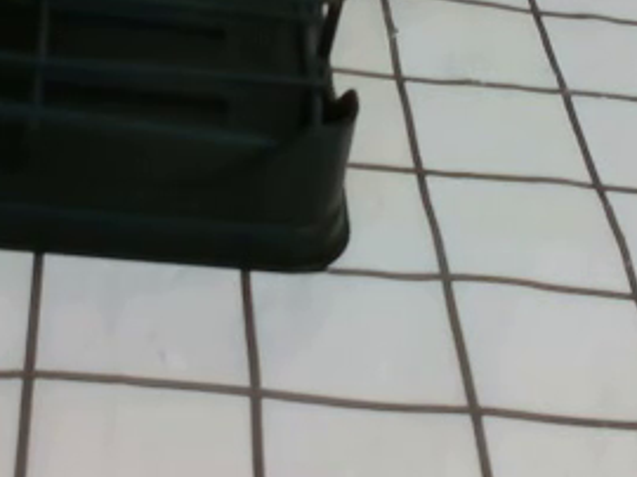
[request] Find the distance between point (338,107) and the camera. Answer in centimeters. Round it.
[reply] about 30 centimetres
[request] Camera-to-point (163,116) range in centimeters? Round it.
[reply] about 31 centimetres
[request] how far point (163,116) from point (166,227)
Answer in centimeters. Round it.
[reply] about 3 centimetres
